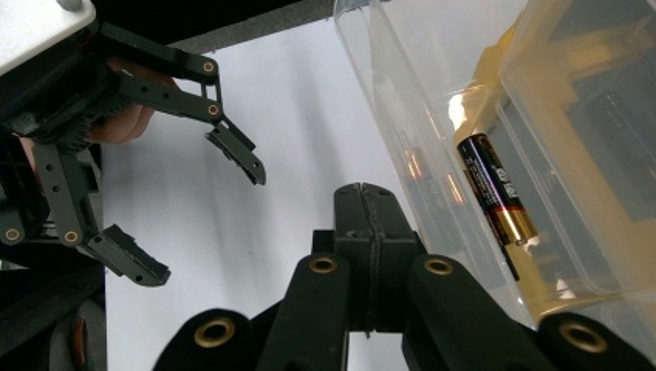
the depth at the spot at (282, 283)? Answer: 10 in.
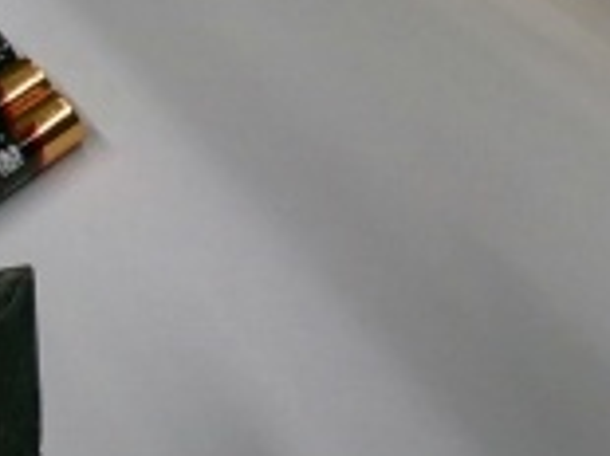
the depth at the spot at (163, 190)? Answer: 8 in.
